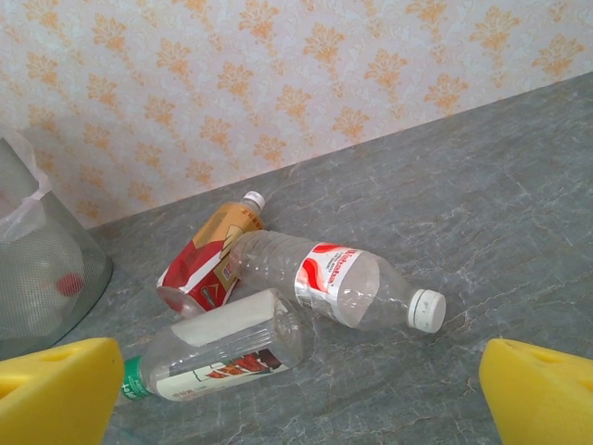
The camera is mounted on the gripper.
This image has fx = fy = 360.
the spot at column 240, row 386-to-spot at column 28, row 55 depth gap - 0.219 metres
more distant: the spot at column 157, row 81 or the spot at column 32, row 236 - the spot at column 157, row 81
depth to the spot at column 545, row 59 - 0.481 metres
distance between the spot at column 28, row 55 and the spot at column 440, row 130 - 0.634 metres
